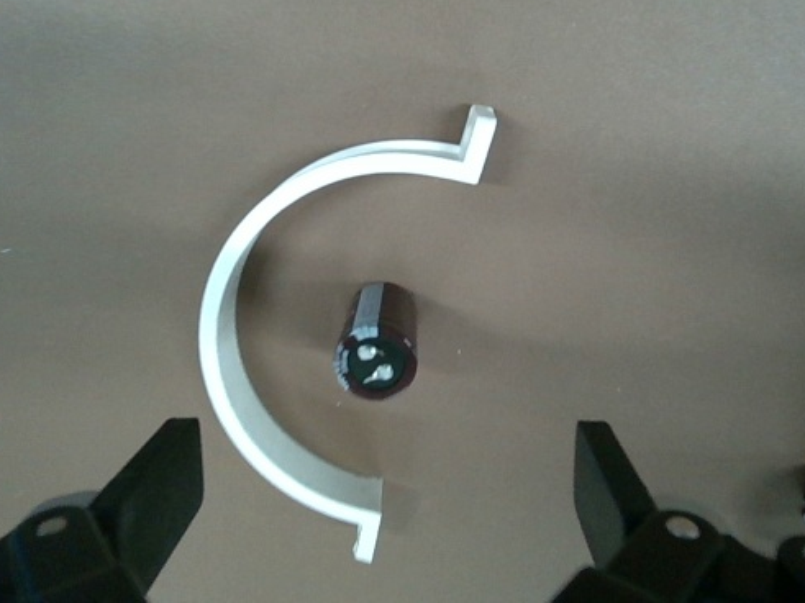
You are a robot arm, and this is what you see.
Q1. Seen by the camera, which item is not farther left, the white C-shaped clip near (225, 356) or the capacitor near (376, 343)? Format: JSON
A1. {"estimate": "the capacitor"}

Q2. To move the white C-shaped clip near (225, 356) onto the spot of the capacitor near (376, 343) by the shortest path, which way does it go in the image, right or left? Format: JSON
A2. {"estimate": "right"}

